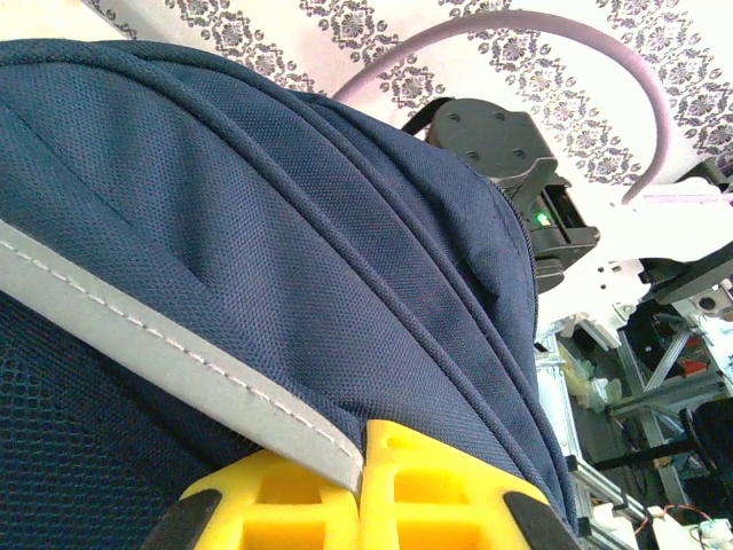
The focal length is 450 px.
What distance is the surface at 324,505 from the camera at (inches)? Answer: 2.4
For this image, determine the depth of the surface at 674,97. I need it in inches. Answer: 24.2
Compute the depth of the surface at 542,80 in camera coordinates. I need it in inches. Answer: 24.7
What depth does the camera see the surface at 422,63 at (inches)? Answer: 25.0
What depth does the camera see the surface at 458,62 at (inches)? Answer: 24.7
If you measured straight from the surface at 324,505 to the surface at 542,80 with a ruler, what would you get (inches)? Answer: 27.4
